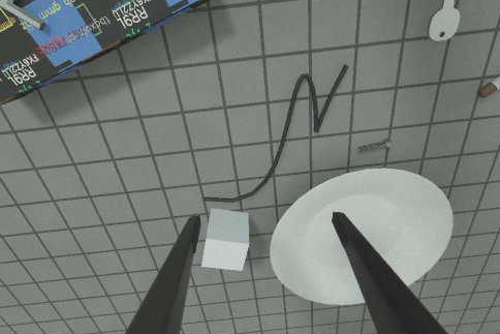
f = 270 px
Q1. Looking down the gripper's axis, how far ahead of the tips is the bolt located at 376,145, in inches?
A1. Still 4.4 in.

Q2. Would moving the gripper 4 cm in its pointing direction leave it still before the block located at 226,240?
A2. Yes

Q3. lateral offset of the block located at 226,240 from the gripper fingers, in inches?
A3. It comes to 1.1 in to the left.

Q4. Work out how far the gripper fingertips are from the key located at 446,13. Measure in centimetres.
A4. 20.2 cm away.

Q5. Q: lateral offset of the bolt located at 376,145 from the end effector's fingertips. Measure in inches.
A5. About 4.3 in to the right, I think.

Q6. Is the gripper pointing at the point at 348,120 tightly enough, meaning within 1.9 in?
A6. No

